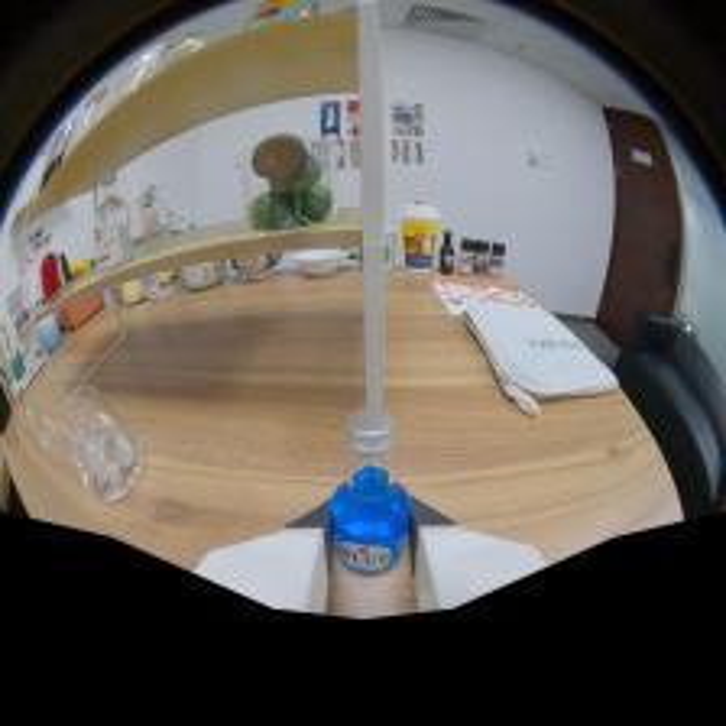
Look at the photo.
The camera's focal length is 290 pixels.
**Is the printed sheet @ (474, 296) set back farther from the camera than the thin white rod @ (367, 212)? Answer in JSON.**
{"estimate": true}

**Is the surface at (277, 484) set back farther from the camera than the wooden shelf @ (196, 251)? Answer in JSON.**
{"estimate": true}

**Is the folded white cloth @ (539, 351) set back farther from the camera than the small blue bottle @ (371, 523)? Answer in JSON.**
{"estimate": true}

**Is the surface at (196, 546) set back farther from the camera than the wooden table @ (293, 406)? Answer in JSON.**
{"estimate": false}

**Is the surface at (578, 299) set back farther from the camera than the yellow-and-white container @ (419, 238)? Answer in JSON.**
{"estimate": true}

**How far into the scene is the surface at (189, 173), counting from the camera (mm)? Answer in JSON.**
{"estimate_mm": 1366}

